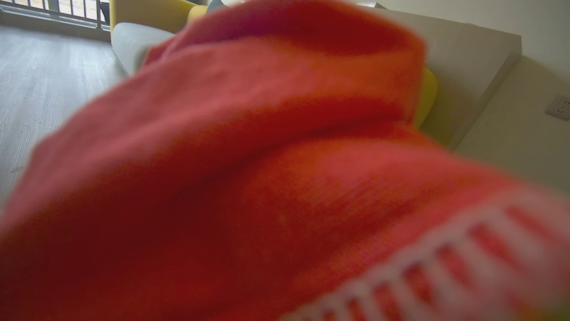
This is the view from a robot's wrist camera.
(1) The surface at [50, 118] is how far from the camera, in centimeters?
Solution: 87.0 cm
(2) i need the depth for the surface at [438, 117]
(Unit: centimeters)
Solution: 73.4 cm
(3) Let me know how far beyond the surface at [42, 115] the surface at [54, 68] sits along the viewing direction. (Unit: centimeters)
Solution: 37.7 cm
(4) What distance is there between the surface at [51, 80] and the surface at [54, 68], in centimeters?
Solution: 20.8 cm
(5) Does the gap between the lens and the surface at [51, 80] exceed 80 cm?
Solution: Yes
